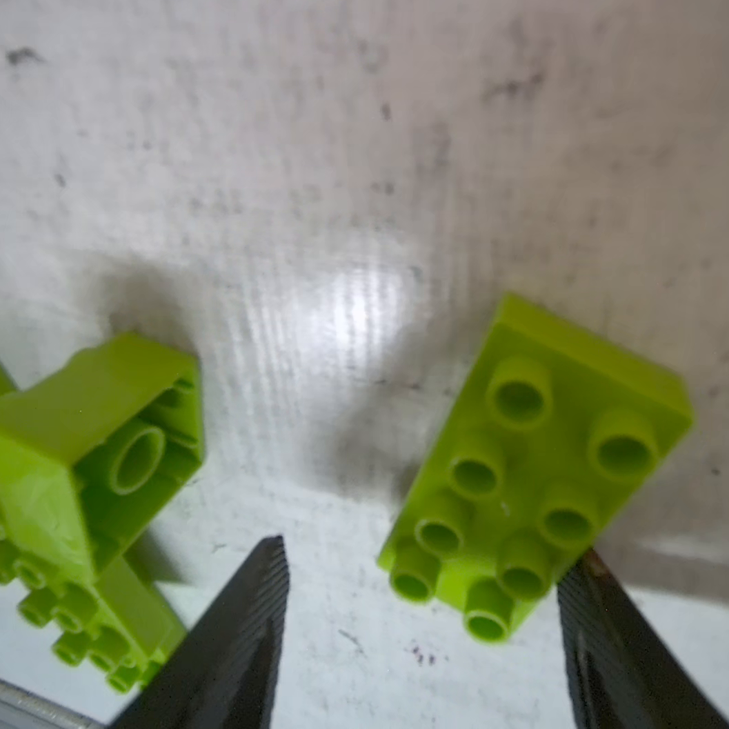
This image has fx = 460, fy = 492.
- Is the green brick at pixel [532, 474] less than 0.02 meters from the gripper's fingertips?
- no
